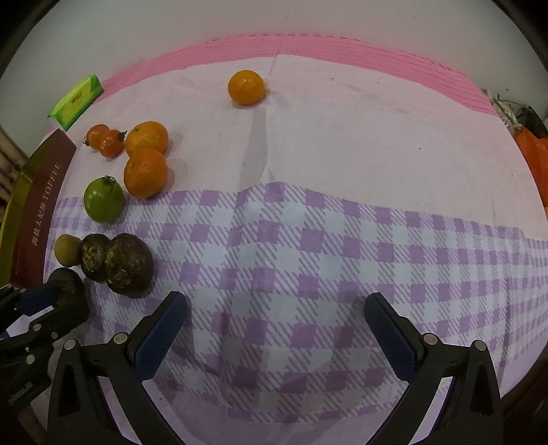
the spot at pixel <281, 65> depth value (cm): 21.0
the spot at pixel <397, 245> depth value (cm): 12.2
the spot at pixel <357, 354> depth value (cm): 9.8
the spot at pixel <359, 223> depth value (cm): 12.6
